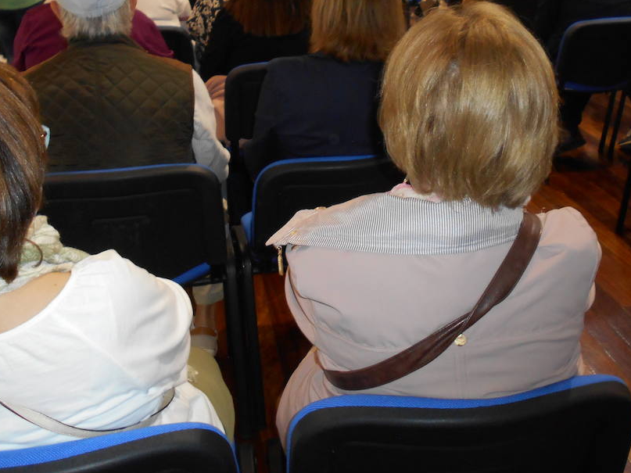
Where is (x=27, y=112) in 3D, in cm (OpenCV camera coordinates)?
(-36, -16, 97)

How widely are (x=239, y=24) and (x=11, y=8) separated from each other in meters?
2.74

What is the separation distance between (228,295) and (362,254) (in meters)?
0.97

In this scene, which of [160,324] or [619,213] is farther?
[619,213]

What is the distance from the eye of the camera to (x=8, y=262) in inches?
37.7

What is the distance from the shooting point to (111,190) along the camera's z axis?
67.5 inches

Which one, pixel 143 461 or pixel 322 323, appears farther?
pixel 322 323

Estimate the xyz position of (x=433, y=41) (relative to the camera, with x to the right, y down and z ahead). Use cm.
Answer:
(18, -29, 111)

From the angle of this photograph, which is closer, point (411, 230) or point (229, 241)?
point (411, 230)

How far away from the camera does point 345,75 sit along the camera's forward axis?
6.99 feet

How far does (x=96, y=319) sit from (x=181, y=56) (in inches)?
103

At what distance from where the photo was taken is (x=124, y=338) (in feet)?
3.27

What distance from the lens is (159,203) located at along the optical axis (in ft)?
5.92

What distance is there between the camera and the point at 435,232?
1.07m

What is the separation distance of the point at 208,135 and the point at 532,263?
1.25m

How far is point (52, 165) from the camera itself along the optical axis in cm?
195

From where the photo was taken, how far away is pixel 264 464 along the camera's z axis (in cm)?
204

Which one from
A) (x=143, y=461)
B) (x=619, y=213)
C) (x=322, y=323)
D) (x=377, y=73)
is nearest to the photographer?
(x=143, y=461)

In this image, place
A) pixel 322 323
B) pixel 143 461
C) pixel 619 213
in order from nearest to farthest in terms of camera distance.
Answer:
pixel 143 461 → pixel 322 323 → pixel 619 213

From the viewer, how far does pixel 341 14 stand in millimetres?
2122

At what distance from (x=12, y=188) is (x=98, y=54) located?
1.13 meters

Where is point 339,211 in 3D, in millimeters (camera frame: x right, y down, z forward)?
(38, -39, 1162)

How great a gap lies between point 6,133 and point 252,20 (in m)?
2.00
